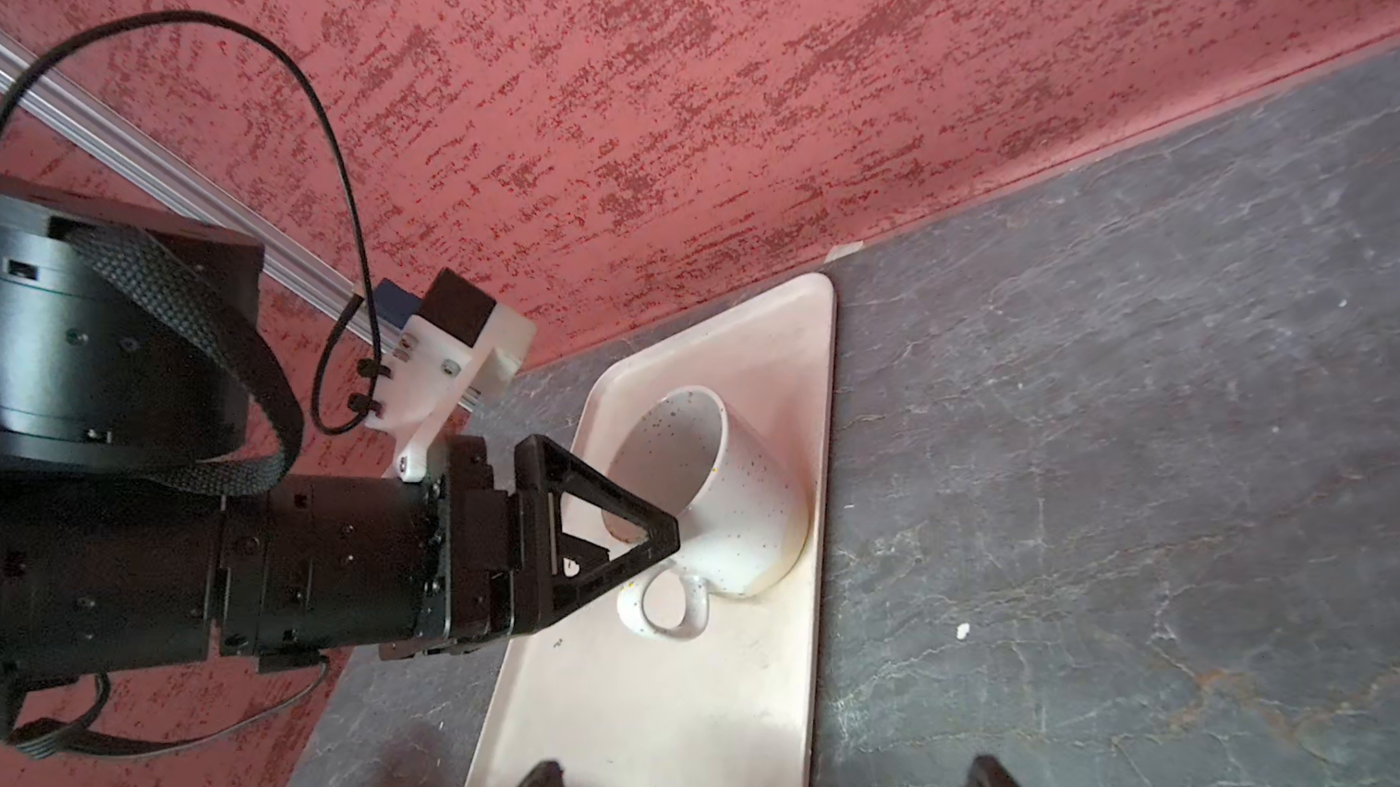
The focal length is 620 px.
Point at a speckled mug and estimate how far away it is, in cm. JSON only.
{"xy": [694, 457], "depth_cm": 38.3}
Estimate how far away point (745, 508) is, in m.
0.319
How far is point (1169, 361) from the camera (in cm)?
29.7
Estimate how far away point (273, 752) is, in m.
0.648
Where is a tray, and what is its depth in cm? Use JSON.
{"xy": [675, 727], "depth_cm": 35.8}
